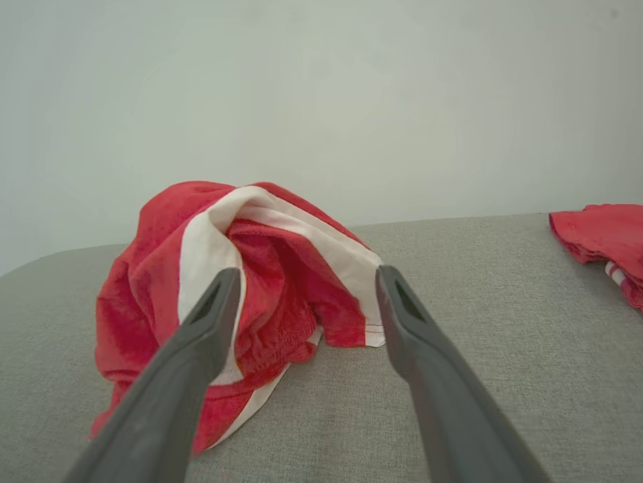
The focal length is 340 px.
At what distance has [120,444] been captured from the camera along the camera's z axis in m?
0.053

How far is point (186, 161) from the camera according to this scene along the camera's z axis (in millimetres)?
627

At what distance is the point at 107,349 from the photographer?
19.5 cm

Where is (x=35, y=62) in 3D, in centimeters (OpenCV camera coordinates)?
(-51.3, -32.2, 60.7)

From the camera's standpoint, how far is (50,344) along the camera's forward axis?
311mm

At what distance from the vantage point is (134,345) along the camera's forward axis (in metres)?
0.197

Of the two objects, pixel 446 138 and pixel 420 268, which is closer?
pixel 420 268

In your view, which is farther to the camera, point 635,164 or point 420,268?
point 635,164

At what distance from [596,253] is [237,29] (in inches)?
21.06

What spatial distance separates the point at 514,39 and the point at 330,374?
19.28 inches

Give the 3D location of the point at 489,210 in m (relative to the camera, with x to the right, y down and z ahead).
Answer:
(0.273, -0.050, 0.555)

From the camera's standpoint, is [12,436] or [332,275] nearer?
[332,275]

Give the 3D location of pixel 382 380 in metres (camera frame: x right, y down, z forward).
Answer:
(0.040, 0.090, 0.215)

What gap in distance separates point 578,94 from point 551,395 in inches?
17.92

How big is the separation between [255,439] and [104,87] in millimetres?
656

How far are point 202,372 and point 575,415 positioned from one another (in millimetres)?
205

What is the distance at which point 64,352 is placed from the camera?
0.974ft

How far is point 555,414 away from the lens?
17.8 centimetres

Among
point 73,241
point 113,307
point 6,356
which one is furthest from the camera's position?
point 73,241

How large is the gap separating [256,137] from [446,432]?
57.7 cm

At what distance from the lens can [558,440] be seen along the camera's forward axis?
16.6cm

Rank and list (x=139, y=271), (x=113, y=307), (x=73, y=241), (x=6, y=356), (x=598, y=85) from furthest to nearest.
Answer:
(x=73, y=241) → (x=598, y=85) → (x=6, y=356) → (x=113, y=307) → (x=139, y=271)

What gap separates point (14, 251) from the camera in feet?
2.712
